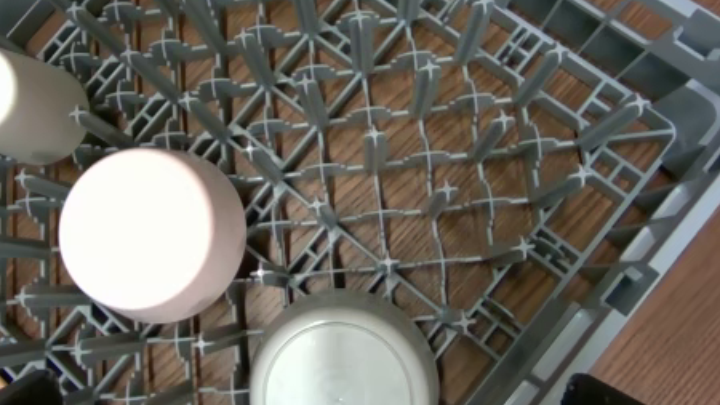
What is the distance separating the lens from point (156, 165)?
11.99 inches

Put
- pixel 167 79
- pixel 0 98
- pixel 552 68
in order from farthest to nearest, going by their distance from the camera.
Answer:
pixel 167 79 → pixel 552 68 → pixel 0 98

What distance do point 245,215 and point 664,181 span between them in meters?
0.287

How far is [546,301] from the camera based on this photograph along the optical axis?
0.367m

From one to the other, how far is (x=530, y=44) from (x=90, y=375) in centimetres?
40.4

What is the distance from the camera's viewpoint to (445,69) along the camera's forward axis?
1.307ft

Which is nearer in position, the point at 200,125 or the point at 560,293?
the point at 560,293

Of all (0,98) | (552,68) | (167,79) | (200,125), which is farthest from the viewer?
(200,125)

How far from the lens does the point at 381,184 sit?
388 mm

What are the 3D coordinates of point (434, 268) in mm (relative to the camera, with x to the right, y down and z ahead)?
(52, 47, 374)

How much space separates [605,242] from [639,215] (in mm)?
28

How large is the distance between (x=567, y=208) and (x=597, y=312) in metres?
0.103

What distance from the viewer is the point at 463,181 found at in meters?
0.387

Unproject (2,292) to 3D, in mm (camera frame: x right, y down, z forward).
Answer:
(-277, 70, 374)

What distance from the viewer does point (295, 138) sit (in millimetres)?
391

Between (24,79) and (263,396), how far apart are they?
238mm

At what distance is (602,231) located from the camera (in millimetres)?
371

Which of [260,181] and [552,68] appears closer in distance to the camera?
[552,68]

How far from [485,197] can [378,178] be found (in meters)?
0.077

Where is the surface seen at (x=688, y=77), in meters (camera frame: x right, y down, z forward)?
(0.202, -0.077, 0.341)

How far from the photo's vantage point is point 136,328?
0.364 meters

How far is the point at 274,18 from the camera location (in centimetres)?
40.9

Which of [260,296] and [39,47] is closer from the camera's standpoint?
[260,296]
